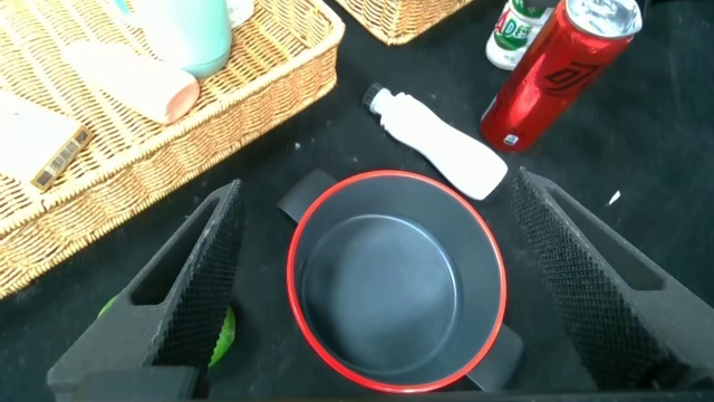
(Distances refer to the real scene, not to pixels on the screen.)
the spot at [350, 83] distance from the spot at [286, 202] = 19 centimeters
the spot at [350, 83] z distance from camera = 39 centimeters
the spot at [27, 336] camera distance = 25 centimeters
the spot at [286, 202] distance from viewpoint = 25 centimeters
